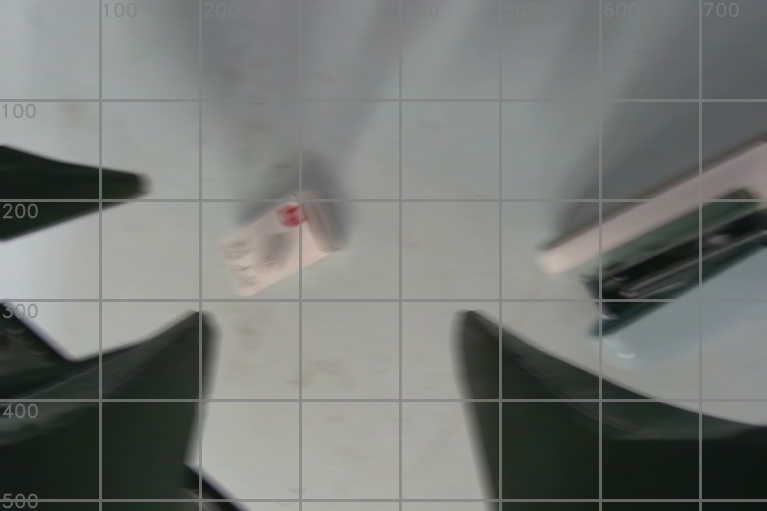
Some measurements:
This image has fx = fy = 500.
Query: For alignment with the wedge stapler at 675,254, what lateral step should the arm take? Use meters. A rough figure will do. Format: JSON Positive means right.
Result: {"right_m": 0.11}
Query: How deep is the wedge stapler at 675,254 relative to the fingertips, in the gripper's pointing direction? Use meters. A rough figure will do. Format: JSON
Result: {"result_m": 0.02}
